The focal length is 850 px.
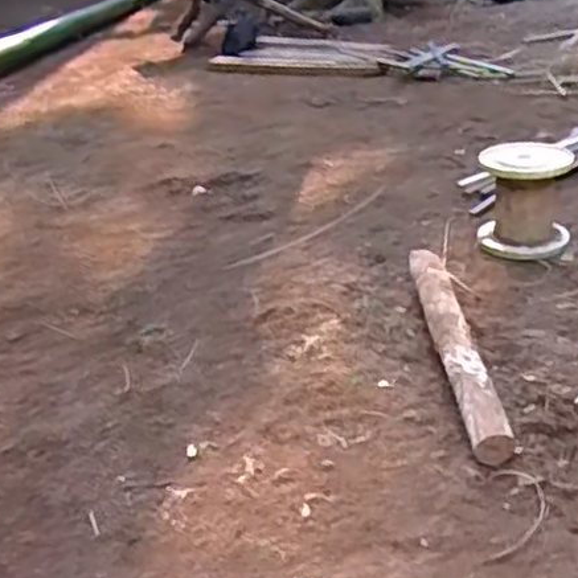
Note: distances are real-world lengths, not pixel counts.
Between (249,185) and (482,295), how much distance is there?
2.972 feet

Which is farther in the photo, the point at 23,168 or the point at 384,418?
the point at 23,168

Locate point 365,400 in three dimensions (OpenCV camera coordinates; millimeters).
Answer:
(127, 184, 1409)

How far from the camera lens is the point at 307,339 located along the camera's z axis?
1.567m

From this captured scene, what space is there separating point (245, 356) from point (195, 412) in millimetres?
171

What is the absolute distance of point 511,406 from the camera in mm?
1342

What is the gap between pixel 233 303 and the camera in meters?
1.762

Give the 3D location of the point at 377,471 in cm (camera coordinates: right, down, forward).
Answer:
(13.0, 26.8, 125.3)

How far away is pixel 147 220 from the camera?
7.317ft

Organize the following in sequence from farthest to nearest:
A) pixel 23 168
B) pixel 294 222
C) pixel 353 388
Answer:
pixel 23 168 → pixel 294 222 → pixel 353 388

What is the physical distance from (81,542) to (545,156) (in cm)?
121.4

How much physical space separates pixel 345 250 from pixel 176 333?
1.522 feet

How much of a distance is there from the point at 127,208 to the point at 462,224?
90.1cm

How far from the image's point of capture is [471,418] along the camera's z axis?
1.253 metres

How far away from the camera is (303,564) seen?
3.588 feet

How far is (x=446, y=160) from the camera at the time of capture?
2.384m

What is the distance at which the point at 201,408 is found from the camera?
1.434m

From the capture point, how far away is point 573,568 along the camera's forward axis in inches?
41.33

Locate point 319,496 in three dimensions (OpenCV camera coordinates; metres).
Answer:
(0.043, 0.291, 1.203)

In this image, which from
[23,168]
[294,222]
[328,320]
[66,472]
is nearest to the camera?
[66,472]

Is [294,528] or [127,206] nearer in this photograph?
[294,528]

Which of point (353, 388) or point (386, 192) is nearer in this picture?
point (353, 388)

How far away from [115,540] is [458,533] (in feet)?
1.496
